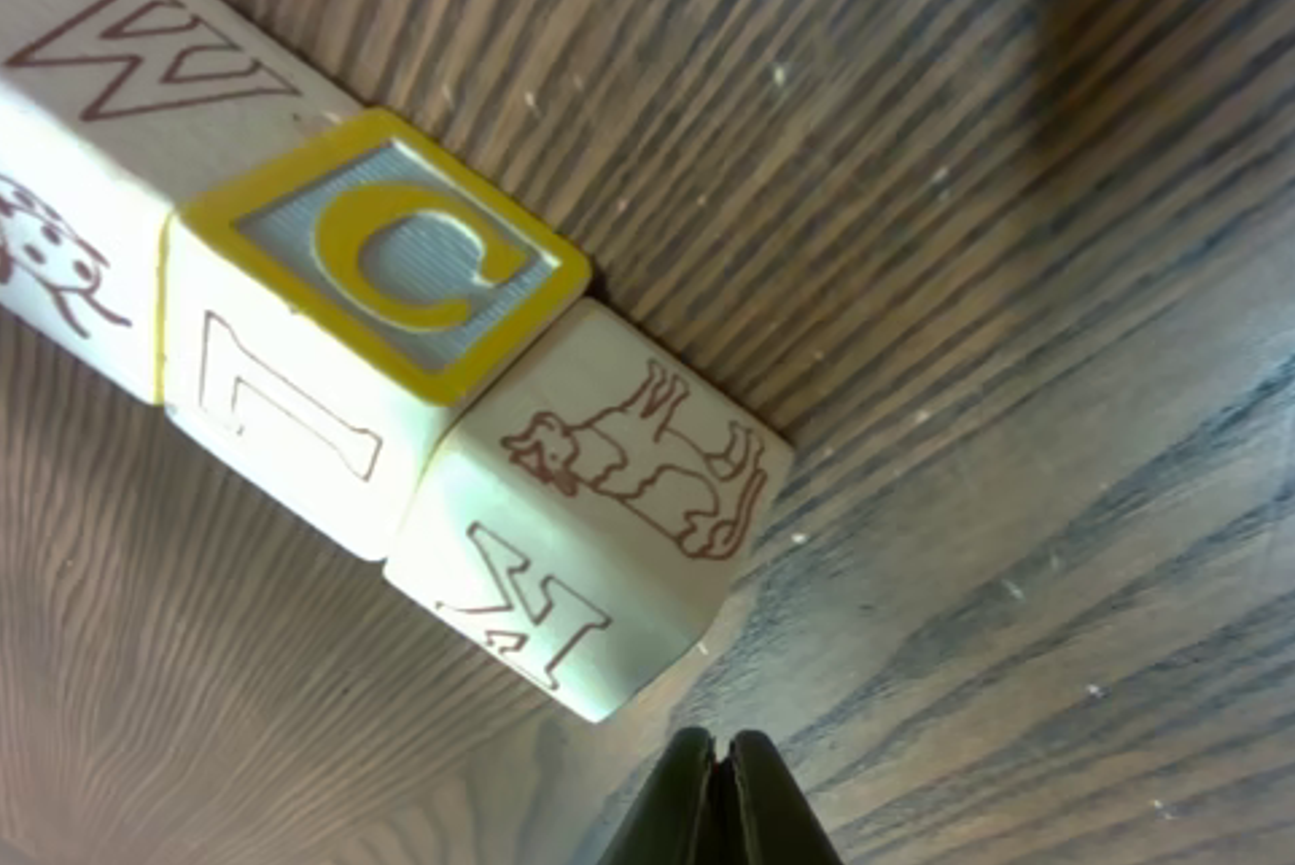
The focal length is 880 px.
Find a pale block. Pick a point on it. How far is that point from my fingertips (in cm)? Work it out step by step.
Where the fingertips would meet: at (714, 778), depth: about 9.5 cm
Pale block: at (367, 281), depth: about 8.2 cm
Forward = object depth - fingertip depth = 8.2 - 9.5 = -1.3 cm
Right of the fingertips: about -3.3 cm
Down from the fingertips: about -5.1 cm
Distance = sqrt(forward^2 + right^2 + down^2) = sqrt((-1.3)^2 + (-3.3)^2 + (-5.1)^2) = 6.2 cm
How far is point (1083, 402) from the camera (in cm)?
8.6
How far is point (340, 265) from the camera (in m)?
0.08
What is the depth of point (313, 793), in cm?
25.5
